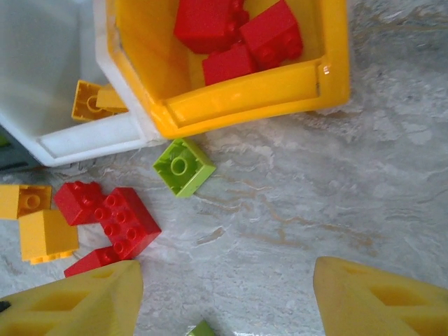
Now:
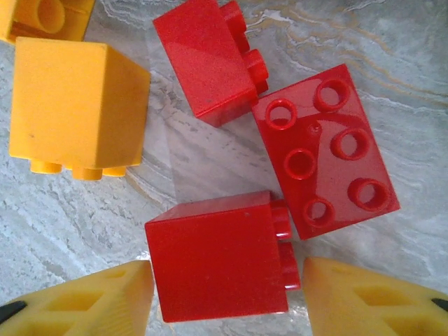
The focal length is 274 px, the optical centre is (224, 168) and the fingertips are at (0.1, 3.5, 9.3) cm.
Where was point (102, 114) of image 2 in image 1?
[45, 234]
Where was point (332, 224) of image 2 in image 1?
[128, 249]
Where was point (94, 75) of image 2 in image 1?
[41, 221]
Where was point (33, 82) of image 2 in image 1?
[25, 231]
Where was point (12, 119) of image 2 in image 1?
[21, 247]
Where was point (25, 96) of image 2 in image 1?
[24, 237]
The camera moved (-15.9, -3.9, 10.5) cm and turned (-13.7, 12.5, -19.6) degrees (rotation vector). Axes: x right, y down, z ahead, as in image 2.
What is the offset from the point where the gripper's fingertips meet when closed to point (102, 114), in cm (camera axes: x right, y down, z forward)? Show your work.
Match in image 1: (45, 234)
Lens distortion: small
With the camera's turn undone = (45, 234) rotated by (13.7, -12.5, 19.6) degrees = (-58, 87)
Disparity in x = -58 − 102 = -160 px
Pixels from centre = -58 − 224 = -282 px
Depth = (focal length × move right − pixels from centre × move ahead) ÷ disparity = (274 × (-15.9) − (-282) × 10.5) ÷ (-160) = (-4356.6 − (-2961)) ÷ (-160) = -1395.6 ÷ (-160) = 8.7 cm
Right of the camera = (x − centre x) × depth ÷ focal length = (102 − 224) × 8.7 ÷ 274 = -3.9 cm
Down from the camera = (y − centre y) × depth ÷ focal length = (114 − 168) × 8.7 ÷ 274 = -1.7 cm
Offset = (right, down, depth) − fingertips = (-3.9, -1.7, 8.7) − (0.1, 3.5, 9.3) = (-4.0, -5.2, -0.6) cm
Would the fingertips close on that exact spot? no
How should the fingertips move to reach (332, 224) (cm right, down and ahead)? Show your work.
Match in image 1: (128, 249)
Lens distortion: small
With the camera's turn undone = (128, 249) rotated by (13.7, -12.5, 19.6) degrees = (46, 137)
Disparity in x = 46 − 332 = -286 px
Pixels from centre = 46 − 224 = -178 px
Depth = (focal length × move right − pixels from centre × move ahead) ÷ disparity = (274 × (-15.9) − (-178) × 10.5) ÷ (-286) = (-4356.6 − (-1869)) ÷ (-286) = -2487.6 ÷ (-286) = 8.7 cm
Right of the camera = (x − centre x) × depth ÷ focal length = (332 − 224) × 8.7 ÷ 274 = 3.4 cm
Down from the camera = (y − centre y) × depth ÷ focal length = (224 − 168) × 8.7 ÷ 274 = 1.8 cm
Offset = (right, down, depth) − fingertips = (3.4, 1.8, 8.7) − (0.1, 3.5, 9.3) = (3.3, -1.7, -0.6) cm
Would the fingertips close on that exact spot? maybe
